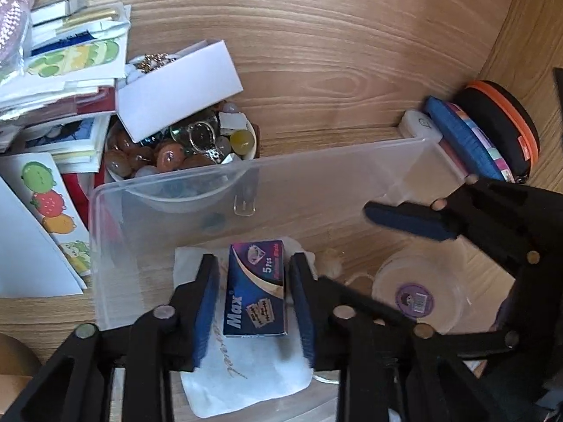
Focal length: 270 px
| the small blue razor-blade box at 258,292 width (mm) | 26 |
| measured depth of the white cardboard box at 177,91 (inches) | 5.3 |
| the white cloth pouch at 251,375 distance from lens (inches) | 4.1 |
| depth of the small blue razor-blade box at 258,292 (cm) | 11.3 |
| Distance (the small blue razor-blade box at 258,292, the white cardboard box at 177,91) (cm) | 11.1 |
